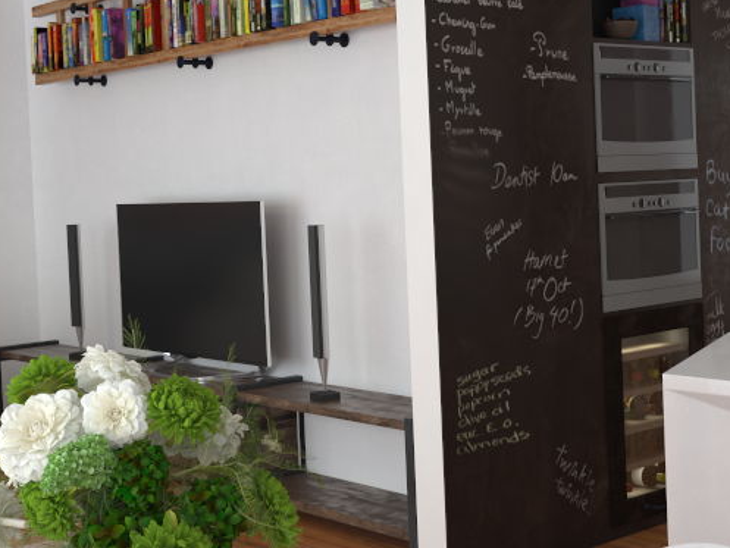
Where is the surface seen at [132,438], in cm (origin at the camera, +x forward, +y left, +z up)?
(137, 24, -17)

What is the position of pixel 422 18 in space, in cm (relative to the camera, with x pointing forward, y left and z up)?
(410, -18, 81)

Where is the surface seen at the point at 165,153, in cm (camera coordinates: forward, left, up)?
(640, 98, 59)

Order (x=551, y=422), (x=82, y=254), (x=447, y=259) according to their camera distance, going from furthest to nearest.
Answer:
(x=82, y=254)
(x=551, y=422)
(x=447, y=259)

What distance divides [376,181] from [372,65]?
1.51 feet

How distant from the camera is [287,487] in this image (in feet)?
17.8

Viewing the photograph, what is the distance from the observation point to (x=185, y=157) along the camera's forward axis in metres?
6.26

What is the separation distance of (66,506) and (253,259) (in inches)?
164

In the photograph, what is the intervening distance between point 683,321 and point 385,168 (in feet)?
4.25

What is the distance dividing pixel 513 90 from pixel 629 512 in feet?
5.29

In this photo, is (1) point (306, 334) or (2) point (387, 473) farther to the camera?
(1) point (306, 334)

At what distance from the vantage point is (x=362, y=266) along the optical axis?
5293mm

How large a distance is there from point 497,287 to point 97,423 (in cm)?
304

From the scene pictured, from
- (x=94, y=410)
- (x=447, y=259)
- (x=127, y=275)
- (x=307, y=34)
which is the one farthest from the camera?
(x=127, y=275)

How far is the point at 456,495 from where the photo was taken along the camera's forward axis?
4227 millimetres

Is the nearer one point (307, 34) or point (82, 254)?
point (307, 34)

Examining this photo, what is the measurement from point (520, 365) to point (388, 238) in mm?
972

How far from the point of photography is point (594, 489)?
4.66 m

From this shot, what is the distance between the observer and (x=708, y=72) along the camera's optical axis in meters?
5.04

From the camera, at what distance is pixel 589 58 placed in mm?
4587

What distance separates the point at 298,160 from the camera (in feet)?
18.3

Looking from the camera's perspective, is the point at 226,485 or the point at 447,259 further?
the point at 447,259

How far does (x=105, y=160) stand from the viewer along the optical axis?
6.87 m
